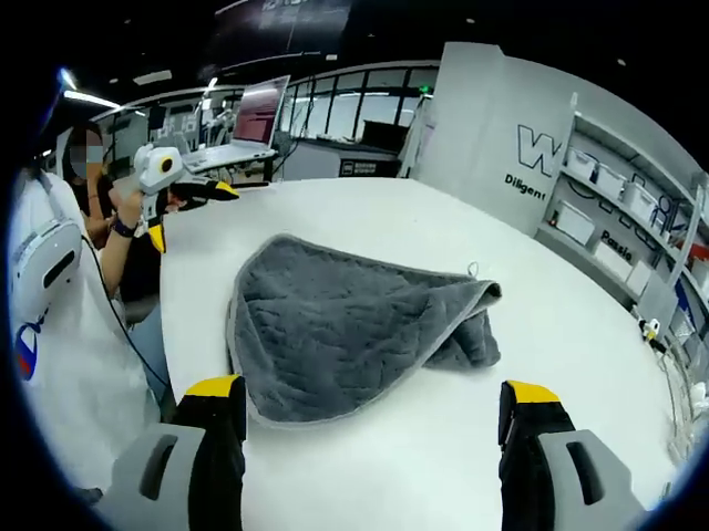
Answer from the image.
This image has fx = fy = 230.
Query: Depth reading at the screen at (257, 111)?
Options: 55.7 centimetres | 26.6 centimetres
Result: 55.7 centimetres
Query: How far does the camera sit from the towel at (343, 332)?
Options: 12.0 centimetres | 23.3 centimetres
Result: 23.3 centimetres
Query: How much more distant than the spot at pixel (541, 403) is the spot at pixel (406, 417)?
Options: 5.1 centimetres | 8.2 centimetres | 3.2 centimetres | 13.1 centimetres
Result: 13.1 centimetres
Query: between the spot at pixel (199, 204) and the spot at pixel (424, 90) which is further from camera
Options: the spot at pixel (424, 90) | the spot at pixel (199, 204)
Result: the spot at pixel (424, 90)
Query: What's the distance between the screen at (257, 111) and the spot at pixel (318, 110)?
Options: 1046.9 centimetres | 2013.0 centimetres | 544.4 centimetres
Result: 544.4 centimetres
